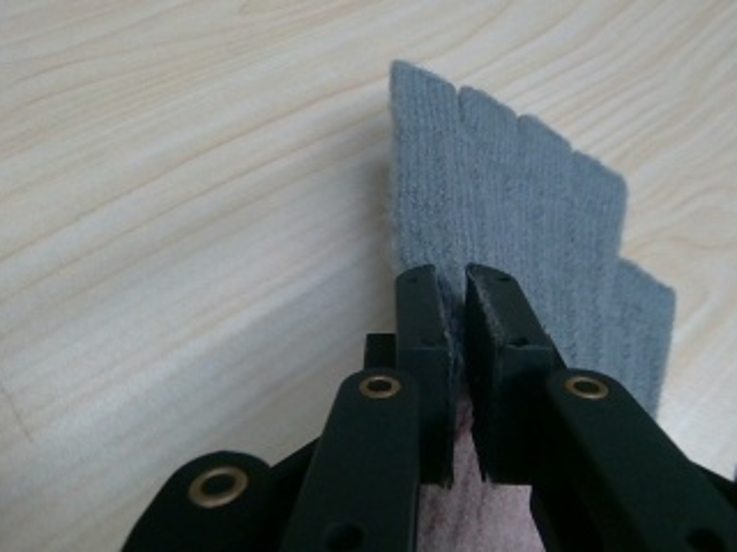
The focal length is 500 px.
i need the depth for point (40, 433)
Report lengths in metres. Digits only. 0.131
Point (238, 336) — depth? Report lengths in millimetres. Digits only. 145
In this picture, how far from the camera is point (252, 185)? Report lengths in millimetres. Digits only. 165
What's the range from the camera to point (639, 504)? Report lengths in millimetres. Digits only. 49
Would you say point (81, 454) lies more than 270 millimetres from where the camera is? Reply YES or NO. NO
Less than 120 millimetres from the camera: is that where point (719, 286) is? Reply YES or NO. NO
